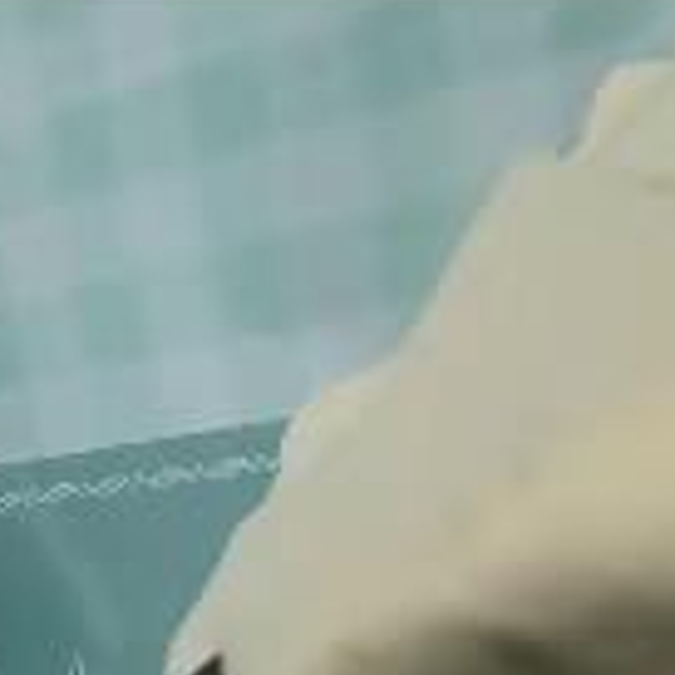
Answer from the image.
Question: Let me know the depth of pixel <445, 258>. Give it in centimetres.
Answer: 46.4 cm

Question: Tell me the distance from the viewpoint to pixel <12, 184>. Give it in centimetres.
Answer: 54.8 cm

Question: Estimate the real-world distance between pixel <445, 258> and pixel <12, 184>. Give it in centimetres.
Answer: 22.1 cm

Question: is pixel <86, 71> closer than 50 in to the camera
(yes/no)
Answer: Yes

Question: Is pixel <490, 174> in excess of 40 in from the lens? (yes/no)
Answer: No

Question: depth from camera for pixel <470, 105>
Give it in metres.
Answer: 0.452 m

